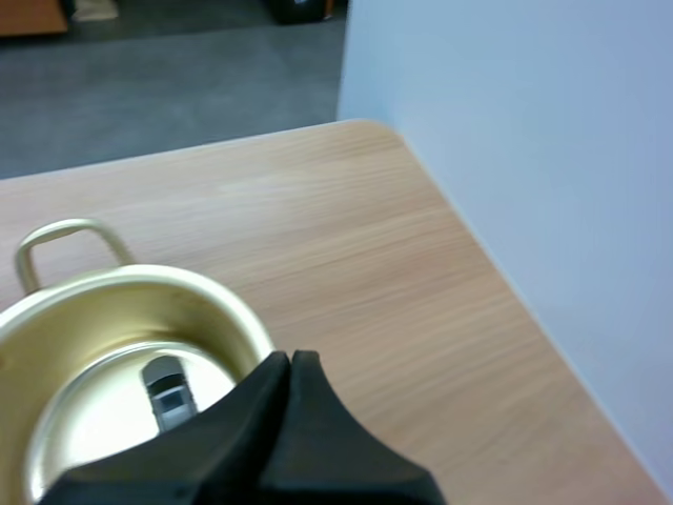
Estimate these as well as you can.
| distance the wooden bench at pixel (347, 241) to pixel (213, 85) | 137.9 cm. |
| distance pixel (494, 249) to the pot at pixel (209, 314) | 24.2 cm. |
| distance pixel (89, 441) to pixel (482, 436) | 26.4 cm. |
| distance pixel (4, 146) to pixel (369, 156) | 130.3 cm. |
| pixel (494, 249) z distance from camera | 35.5 cm. |
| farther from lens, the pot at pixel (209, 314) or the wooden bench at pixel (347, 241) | The wooden bench. |
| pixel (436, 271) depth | 37.2 cm. |
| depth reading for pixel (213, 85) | 151.2 cm. |
